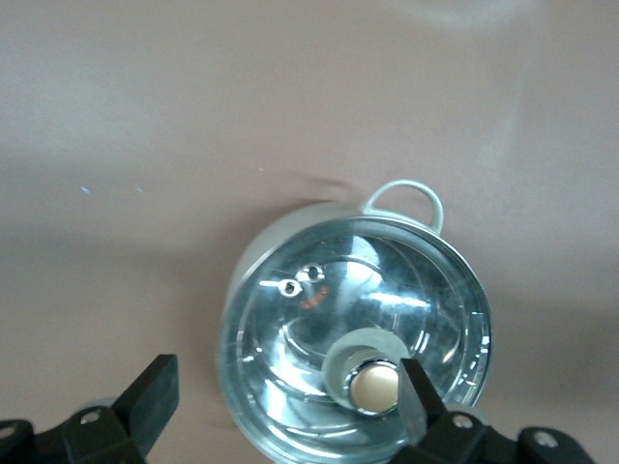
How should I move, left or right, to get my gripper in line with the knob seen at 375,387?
right
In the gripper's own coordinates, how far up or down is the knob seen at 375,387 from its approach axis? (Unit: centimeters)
5.0 centimeters down
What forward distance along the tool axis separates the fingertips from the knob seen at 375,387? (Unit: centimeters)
9.0 centimeters
